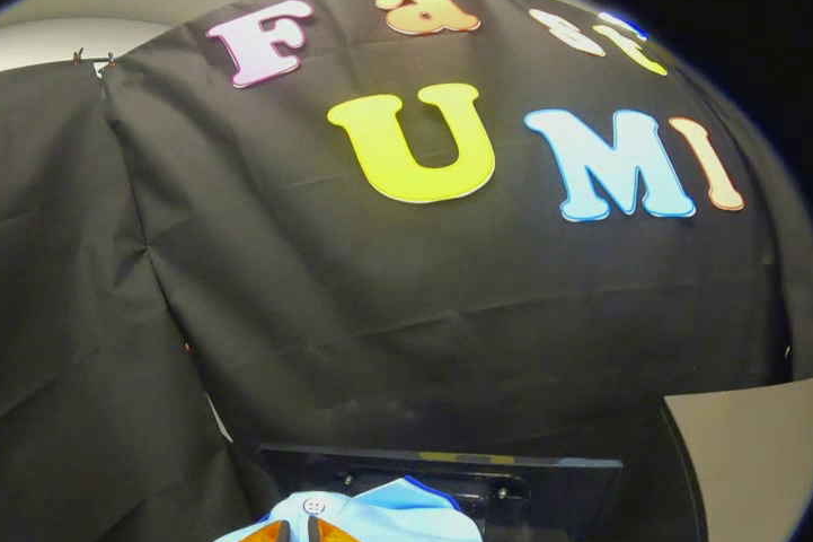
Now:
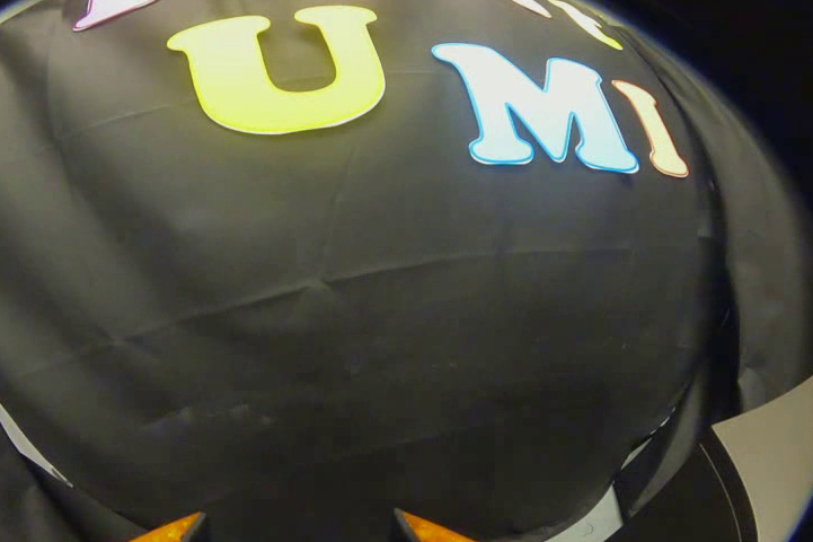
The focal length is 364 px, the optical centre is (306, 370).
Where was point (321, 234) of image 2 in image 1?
[459, 279]
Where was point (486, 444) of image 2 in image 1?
[574, 444]
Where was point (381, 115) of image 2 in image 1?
[494, 184]
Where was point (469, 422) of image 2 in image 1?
[562, 425]
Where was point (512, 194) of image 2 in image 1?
[595, 245]
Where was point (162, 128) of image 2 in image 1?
[341, 193]
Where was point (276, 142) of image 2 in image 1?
[423, 209]
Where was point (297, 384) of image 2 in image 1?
[438, 387]
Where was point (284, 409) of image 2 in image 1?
[427, 405]
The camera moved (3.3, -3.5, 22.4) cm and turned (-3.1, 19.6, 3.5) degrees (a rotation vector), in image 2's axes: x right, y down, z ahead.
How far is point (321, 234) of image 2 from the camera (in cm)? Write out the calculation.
Match in image 1: (459, 279)
Lens distortion: too large to triangulate
Depth ≈ 48.3 cm
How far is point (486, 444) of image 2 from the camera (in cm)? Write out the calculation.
Match in image 1: (574, 444)
Lens distortion: too large to triangulate
Depth ≈ 62.6 cm
